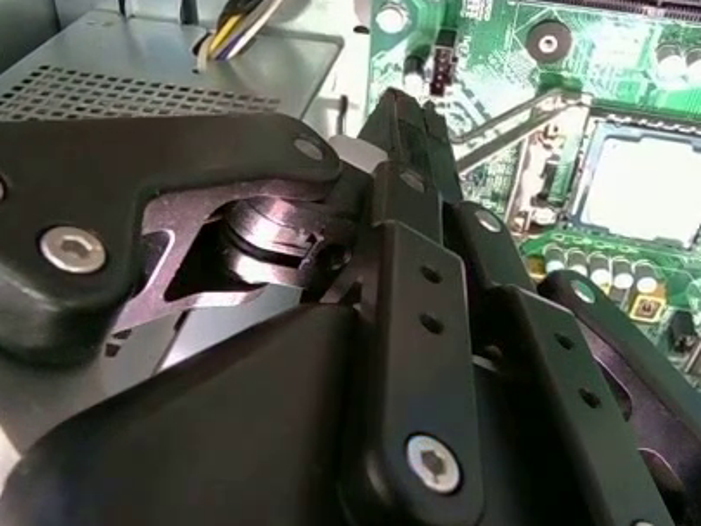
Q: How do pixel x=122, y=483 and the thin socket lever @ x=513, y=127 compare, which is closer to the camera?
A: pixel x=122, y=483
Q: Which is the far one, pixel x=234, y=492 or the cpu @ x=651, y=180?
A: the cpu @ x=651, y=180
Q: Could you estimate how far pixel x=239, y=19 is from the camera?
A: approx. 7.3 in
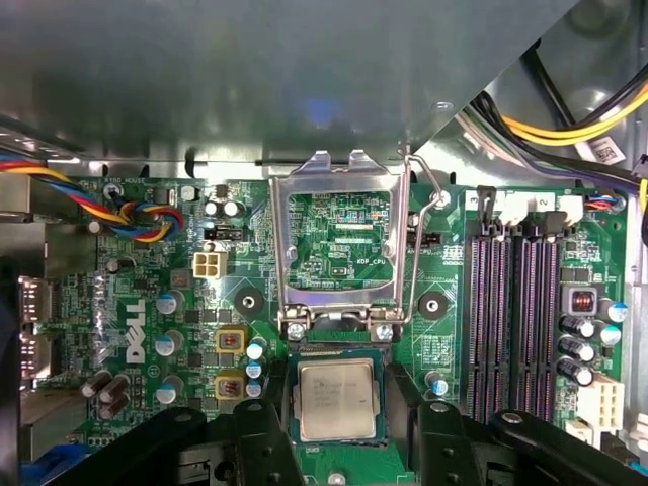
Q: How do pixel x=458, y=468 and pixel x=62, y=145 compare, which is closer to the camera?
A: pixel x=458, y=468
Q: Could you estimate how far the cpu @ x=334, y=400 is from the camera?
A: approx. 6.2 in
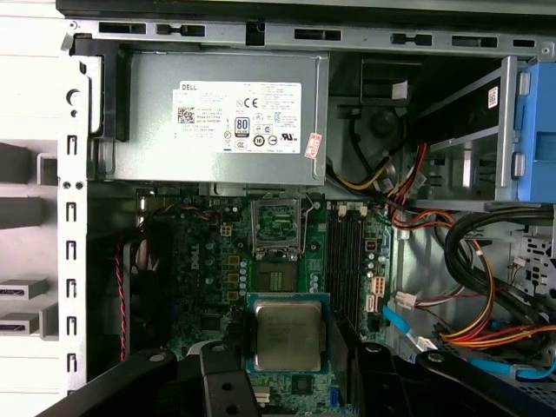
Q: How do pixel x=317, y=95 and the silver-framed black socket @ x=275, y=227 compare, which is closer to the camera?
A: pixel x=317, y=95
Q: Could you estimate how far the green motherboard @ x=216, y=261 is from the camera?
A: approx. 14.0 in
